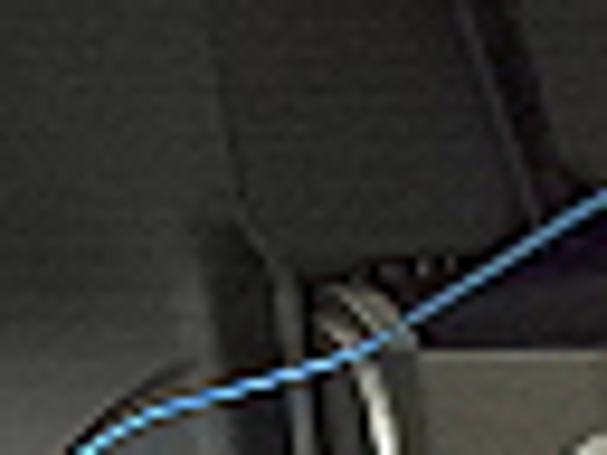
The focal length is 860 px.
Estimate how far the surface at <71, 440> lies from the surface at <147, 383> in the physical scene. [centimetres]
4.3 cm.
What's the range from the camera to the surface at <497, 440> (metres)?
0.314 m.
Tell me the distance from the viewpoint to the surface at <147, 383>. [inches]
15.5 in.
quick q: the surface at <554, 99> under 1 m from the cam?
Yes.
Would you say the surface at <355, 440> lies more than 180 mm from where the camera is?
Yes.
